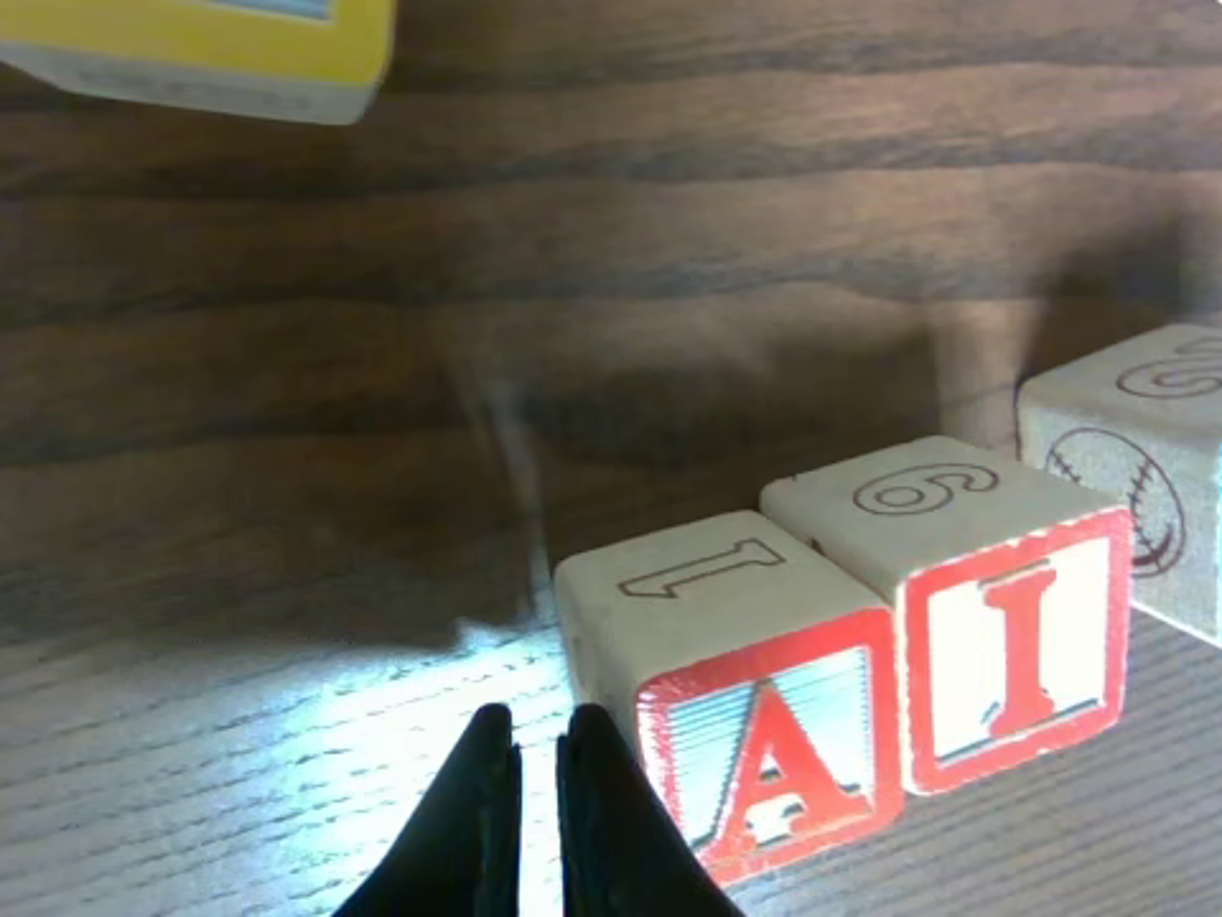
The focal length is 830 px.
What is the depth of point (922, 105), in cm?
10.3
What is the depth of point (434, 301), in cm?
9.5
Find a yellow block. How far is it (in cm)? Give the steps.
Position in the image: (268, 59)
Edge pixels: (8, 62), (388, 62)
Span in the image = 388 - 8 = 380 px
True span ≈ 2.8 cm
Depth = focal length * true span / span in the image = 830 * 2.8 / 380 = 6.1 cm
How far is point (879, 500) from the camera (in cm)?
10.0
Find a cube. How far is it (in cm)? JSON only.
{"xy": [1185, 421], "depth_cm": 9.7}
